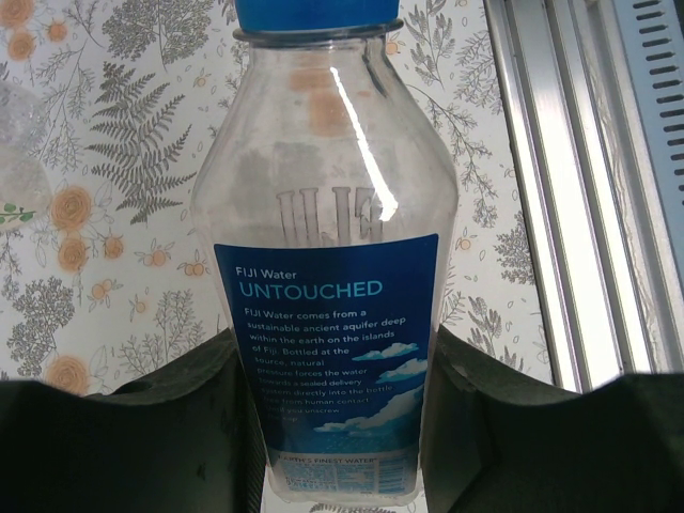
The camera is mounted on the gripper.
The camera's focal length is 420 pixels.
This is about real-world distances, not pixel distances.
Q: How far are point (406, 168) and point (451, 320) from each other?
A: about 0.248 m
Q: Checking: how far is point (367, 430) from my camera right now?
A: about 0.099 m
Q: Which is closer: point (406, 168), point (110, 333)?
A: point (406, 168)
